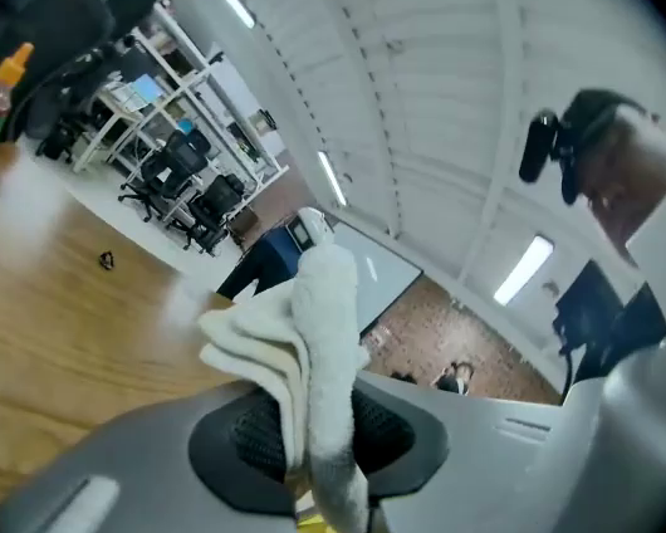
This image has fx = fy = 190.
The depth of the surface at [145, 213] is 1.56m.
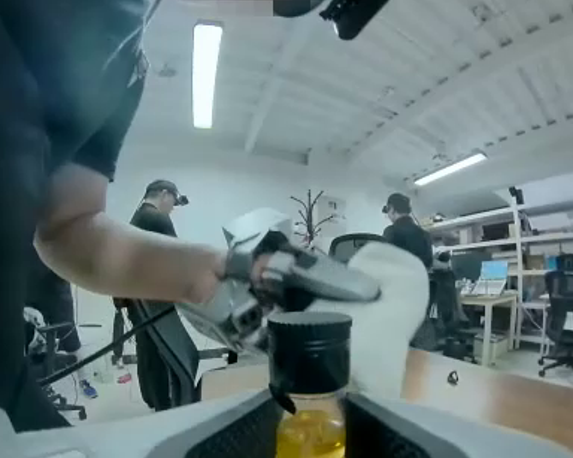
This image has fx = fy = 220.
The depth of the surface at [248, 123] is 2.96m.
